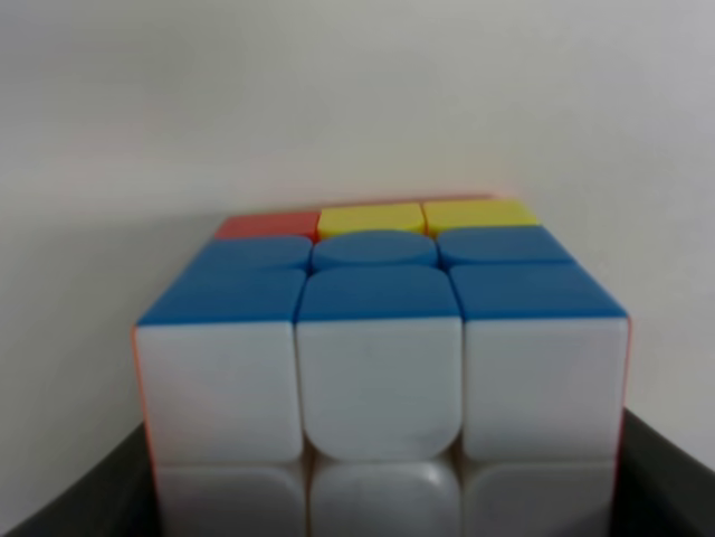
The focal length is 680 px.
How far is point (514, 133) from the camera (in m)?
0.12
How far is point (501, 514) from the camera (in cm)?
8.7
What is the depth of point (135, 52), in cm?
11.9
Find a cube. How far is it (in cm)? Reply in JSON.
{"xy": [378, 329], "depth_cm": 7.9}
